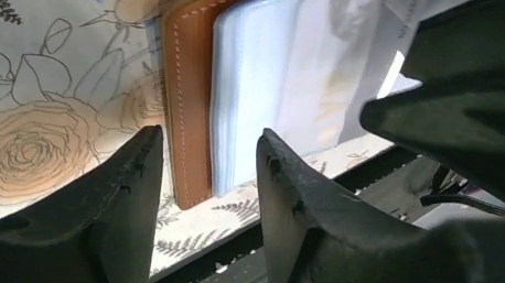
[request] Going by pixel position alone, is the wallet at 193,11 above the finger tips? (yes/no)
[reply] yes
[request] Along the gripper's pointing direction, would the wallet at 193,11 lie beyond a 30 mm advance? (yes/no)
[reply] no
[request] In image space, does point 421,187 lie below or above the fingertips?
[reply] below
